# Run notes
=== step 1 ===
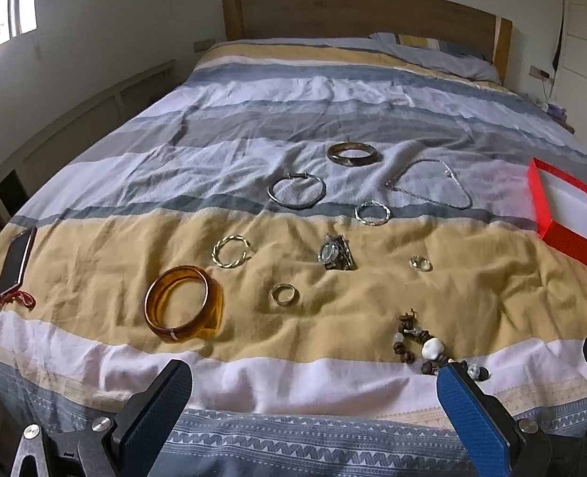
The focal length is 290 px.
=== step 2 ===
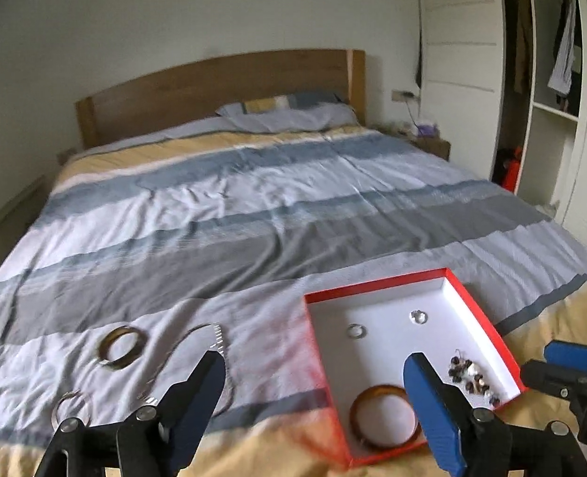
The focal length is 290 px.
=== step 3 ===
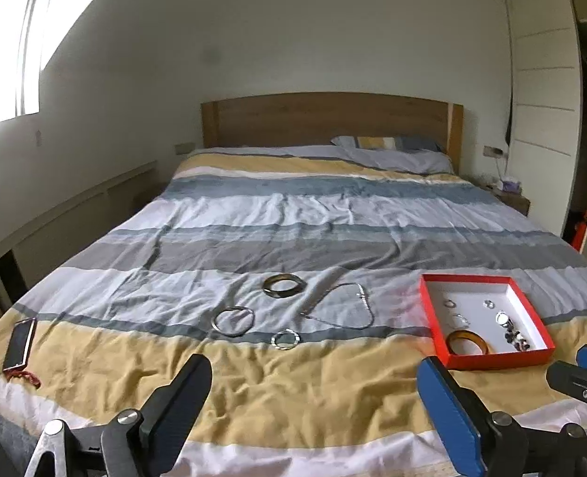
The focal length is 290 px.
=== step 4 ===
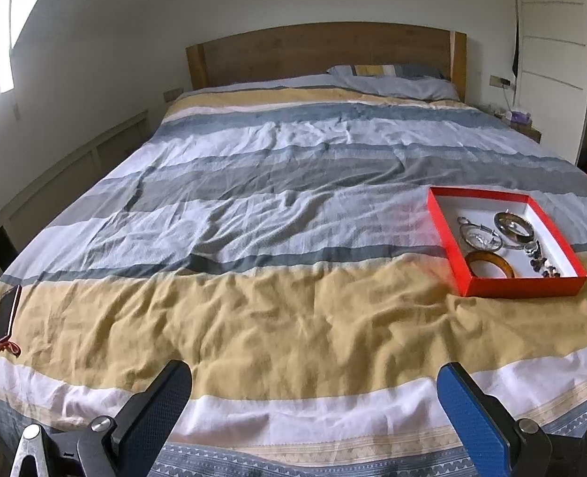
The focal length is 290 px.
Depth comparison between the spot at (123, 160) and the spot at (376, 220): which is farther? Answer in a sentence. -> The farther one is the spot at (123, 160).
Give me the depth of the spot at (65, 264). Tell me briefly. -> Roughly 429 mm.
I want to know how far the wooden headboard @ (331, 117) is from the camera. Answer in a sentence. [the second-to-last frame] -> It's roughly 1849 mm from the lens.
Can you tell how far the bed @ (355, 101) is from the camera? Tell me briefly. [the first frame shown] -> Looks like 649 mm.
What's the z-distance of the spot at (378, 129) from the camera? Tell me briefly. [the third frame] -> Roughly 1842 mm from the viewpoint.
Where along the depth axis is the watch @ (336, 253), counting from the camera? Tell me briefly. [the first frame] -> 276 mm.
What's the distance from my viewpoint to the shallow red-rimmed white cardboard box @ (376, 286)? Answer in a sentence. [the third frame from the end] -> That's 356 mm.
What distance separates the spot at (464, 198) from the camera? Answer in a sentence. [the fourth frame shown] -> I'd say 418 mm.
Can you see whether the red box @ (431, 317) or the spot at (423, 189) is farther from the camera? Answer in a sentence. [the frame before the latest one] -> The spot at (423, 189) is deeper.
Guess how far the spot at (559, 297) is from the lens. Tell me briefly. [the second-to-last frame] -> Around 427 mm.
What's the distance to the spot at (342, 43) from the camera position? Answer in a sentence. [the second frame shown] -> It's about 1580 mm away.
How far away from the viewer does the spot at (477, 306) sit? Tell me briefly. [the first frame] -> Around 200 mm.
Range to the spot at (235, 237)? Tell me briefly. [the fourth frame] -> Maybe 426 mm.
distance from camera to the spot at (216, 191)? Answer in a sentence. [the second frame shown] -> It's about 780 mm away.
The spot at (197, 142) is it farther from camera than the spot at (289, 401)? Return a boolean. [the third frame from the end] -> True
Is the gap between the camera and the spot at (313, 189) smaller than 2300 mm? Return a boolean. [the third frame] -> True
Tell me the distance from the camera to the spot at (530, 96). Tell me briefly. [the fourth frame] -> Looks like 1353 mm.
